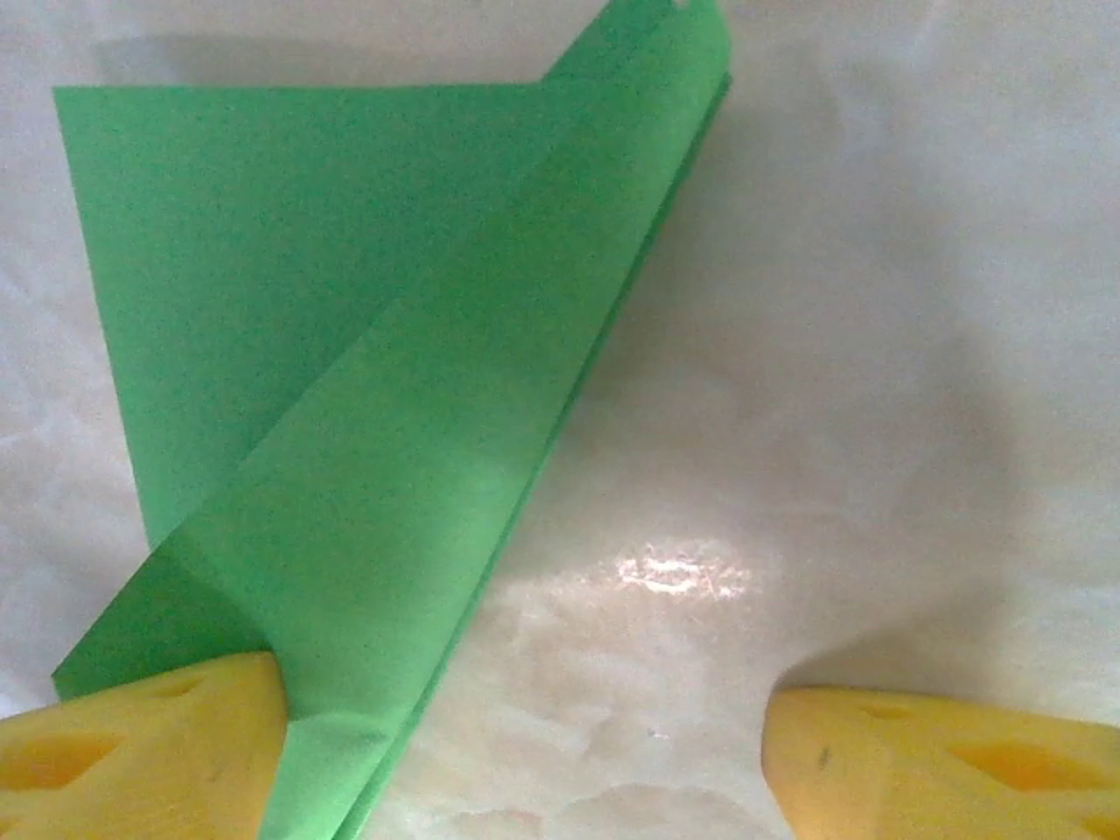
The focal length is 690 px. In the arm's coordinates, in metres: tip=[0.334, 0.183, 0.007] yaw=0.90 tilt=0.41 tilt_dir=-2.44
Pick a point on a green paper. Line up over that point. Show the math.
Green paper: pixel (363, 287)
Where the gripper would land: (573, 673)
Error right in the picture ~ -0.025 m
Error up in the picture ~ 0.053 m
Picture right, in the arm's axes = (cos(yaw), sin(yaw)) = (cos(0.90), sin(0.90)) = (0.622, 0.783)
Picture up, in the arm's axes = (-sin(yaw), cos(yaw)) = (-0.783, 0.622)
Move = error right * picture right + error up * picture up = -0.025 * (0.622, 0.783) + 0.053 * (-0.783, 0.622) = (-0.057, 0.013) m
Goal = tip + move = (0.334, 0.183) + (-0.057, 0.013) = (0.277, 0.196) m
Length of the move = sqrt((-0.057)**2 + 0.013**2) = 0.058 m
Lined up before moving (within 0.02 m)? 0.058 >= 0.02, so no
